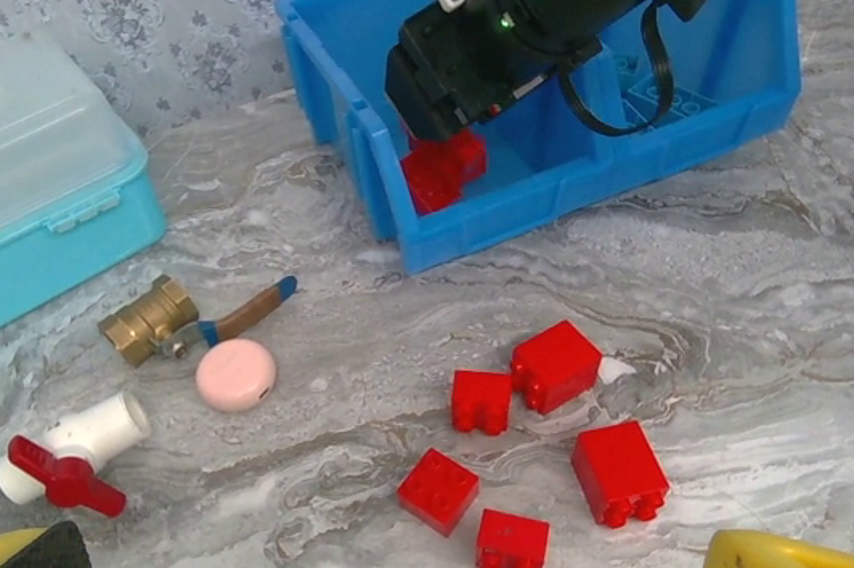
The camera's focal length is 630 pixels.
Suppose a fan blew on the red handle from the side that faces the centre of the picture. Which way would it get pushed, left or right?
left
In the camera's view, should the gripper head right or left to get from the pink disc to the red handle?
left
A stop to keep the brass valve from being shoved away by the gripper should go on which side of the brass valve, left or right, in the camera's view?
left
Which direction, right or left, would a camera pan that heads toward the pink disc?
left
